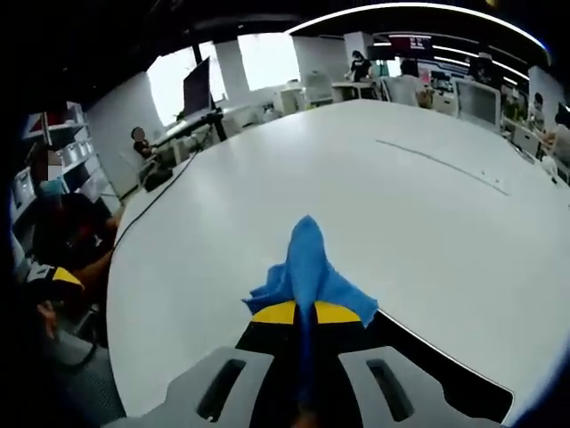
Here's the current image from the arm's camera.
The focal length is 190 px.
the cloth at (307, 267) depth (from camera) ... 4.7 inches
the cloth at (307, 267) → the spot at pixel (414, 266) length ... 3.8 inches
the spot at pixel (191, 88) depth estimate ... 24.5 inches
the spot at pixel (414, 266) observed depth ... 5.4 inches
the spot at pixel (274, 181) distance from lens ... 11.2 inches
distance camera to the spot at pixel (335, 108) ... 27.7 inches
depth of the spot at pixel (209, 81) ... 20.2 inches
